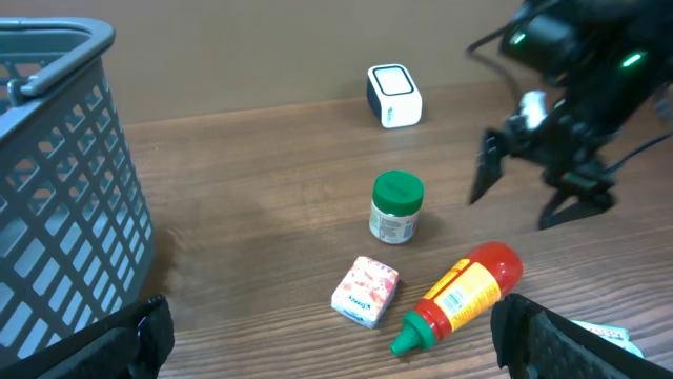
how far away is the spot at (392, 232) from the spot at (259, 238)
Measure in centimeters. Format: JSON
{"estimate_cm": 18.9}
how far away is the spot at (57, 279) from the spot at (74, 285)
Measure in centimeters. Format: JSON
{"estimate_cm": 2.2}
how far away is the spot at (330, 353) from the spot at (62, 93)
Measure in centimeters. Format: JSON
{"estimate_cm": 33.9}
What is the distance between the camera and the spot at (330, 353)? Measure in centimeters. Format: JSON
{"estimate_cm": 37.0}
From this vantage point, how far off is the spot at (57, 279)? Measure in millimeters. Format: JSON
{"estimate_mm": 256}
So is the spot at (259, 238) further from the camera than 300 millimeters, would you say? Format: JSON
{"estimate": true}
